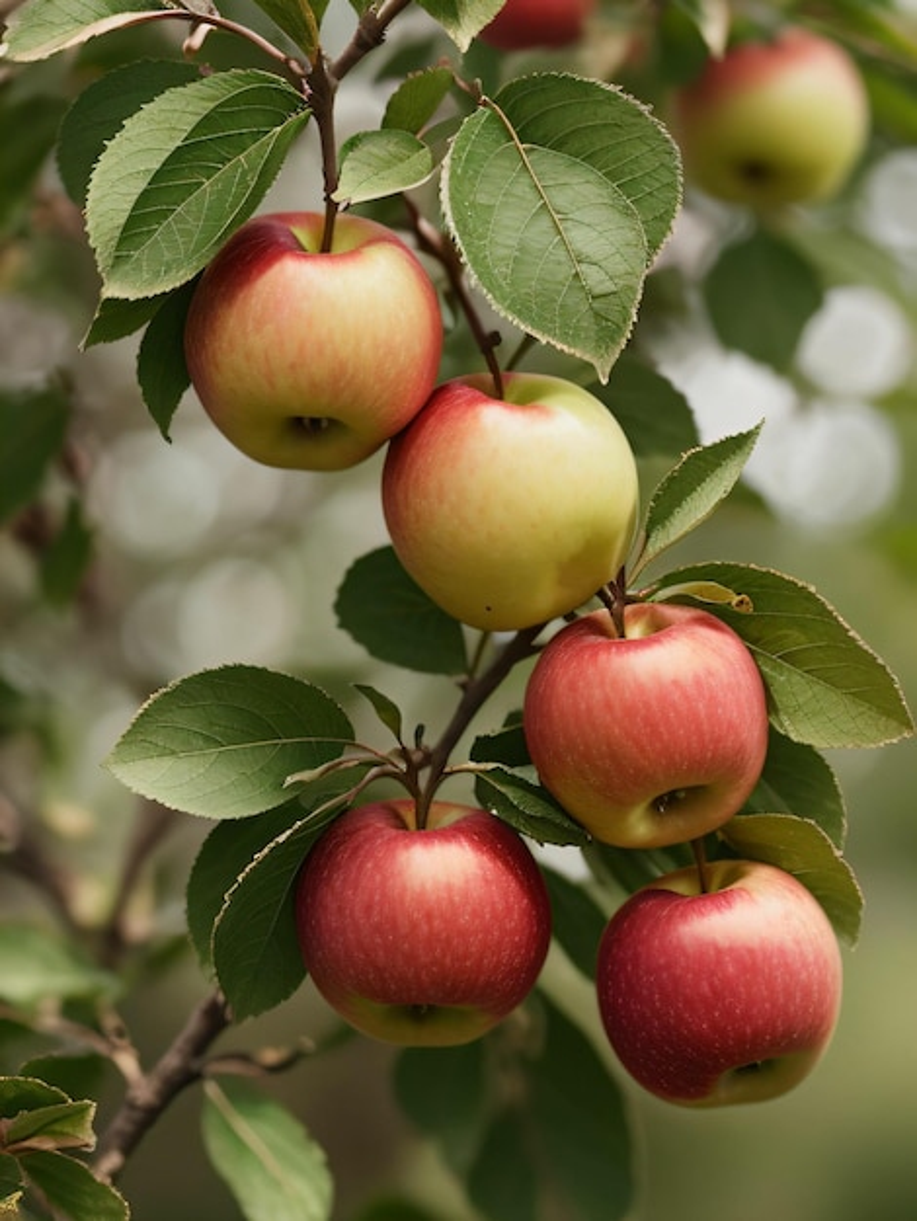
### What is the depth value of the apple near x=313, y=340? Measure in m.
Roughly 0.593 m from the viewpoint.

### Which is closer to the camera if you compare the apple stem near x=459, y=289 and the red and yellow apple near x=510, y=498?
The closer one is the red and yellow apple.

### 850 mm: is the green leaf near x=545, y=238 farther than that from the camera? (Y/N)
N

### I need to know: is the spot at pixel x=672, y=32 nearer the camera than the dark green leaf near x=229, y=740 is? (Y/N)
N

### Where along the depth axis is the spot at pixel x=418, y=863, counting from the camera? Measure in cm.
Close to 61.1 cm.

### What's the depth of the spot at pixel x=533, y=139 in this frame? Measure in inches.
Estimated at 24.0 in.

